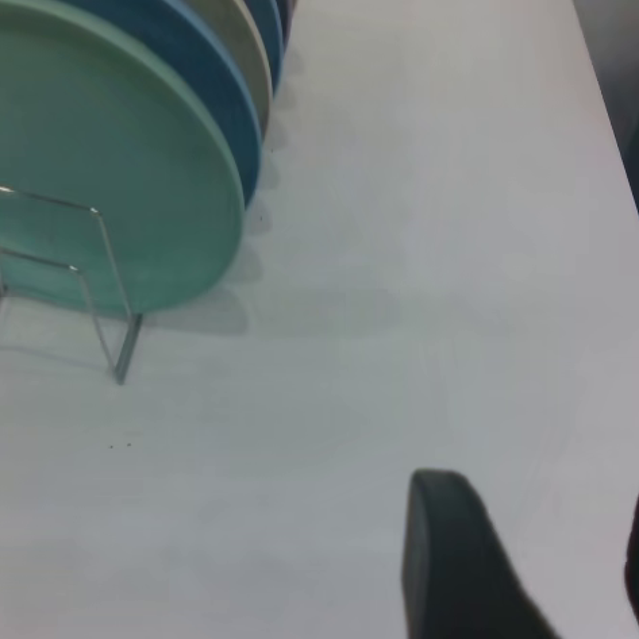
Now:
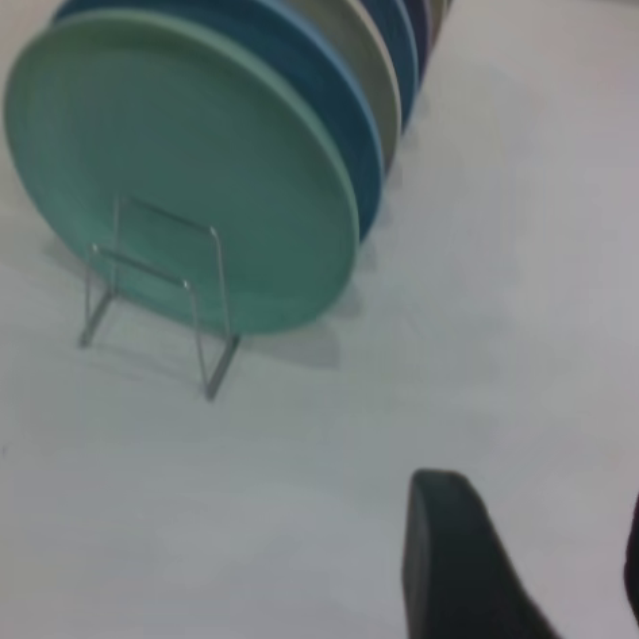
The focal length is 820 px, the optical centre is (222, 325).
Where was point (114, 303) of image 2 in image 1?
[5, 301]
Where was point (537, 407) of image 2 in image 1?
[439, 345]
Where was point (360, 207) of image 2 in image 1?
[241, 171]
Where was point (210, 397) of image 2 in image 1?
[119, 382]
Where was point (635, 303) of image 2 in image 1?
[519, 231]
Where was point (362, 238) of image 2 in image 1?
[248, 201]
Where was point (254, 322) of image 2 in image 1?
[153, 300]
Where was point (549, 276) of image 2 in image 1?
[435, 215]
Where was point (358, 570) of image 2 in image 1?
[289, 532]
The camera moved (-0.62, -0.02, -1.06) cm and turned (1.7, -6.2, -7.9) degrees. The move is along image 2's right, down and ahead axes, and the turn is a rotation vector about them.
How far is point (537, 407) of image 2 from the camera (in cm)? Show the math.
In image 1: (439, 345)
Lens distortion: small
Corrected for the turn = (439, 345) rotated by (-1.7, 6.2, 7.9) degrees = (531, 407)
Shift in x = 531 − 537 = -6 px, too small to triangulate
Depth by eye ≈ 48.5 cm
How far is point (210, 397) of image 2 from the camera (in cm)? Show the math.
In image 1: (119, 382)
Lens distortion: small
Corrected for the turn = (119, 382) rotated by (-1.7, 6.2, 7.9) degrees = (199, 397)
Shift in x = 199 − 210 = -11 px
Pixels from centre = 199 − 222 = -23 px
Depth = (focal length × move right − pixels from centre × move ahead) ÷ shift = (820 × (-0.62) − (-23) × (-1.06)) ÷ (-11) = (-508.4 − 24.38) ÷ (-11) = -532.78 ÷ (-11) = 48.4 cm
